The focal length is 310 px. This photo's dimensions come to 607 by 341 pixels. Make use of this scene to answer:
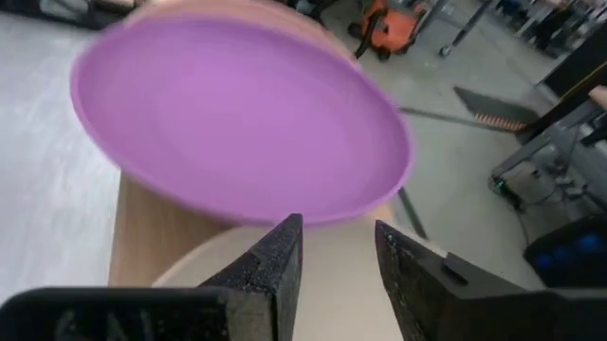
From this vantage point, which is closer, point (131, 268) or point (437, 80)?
point (131, 268)

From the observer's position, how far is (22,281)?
0.24 m

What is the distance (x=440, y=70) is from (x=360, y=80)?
3.20 meters

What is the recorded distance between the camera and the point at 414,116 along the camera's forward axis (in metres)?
2.30

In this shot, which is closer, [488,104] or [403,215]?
[403,215]

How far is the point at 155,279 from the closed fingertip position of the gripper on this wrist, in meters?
0.10

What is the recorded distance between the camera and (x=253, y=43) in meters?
0.21

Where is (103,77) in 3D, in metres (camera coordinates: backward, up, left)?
(-0.155, 0.048, 0.102)

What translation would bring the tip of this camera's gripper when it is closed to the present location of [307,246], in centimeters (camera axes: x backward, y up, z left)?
(-6.9, -2.5, 0.9)

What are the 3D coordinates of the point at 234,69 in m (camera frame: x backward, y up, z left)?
(-0.203, 0.068, 0.046)

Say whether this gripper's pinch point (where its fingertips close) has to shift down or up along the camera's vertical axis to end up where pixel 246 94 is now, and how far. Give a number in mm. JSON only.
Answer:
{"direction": "up", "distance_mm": 69}

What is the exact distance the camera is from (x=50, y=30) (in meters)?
0.40

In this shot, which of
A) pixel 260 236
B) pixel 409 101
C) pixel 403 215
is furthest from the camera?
pixel 409 101

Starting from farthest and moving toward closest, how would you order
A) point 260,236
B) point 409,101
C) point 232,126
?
1. point 409,101
2. point 232,126
3. point 260,236

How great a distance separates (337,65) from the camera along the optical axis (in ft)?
0.73

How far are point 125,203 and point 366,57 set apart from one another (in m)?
2.64

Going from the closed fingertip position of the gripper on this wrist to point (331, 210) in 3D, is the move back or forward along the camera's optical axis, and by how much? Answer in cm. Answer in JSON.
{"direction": "forward", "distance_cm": 5.4}

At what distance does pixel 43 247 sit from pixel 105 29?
324mm

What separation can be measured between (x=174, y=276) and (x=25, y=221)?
249mm

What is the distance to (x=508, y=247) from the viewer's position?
72.10 inches

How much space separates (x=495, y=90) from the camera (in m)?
3.27

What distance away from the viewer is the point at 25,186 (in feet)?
0.94

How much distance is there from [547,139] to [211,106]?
2475 mm

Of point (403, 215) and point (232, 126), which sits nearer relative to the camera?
point (232, 126)

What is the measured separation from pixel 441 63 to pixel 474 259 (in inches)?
85.82

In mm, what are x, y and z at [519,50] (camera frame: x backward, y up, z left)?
(-4628, 1848, -3263)

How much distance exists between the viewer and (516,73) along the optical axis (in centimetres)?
391.7
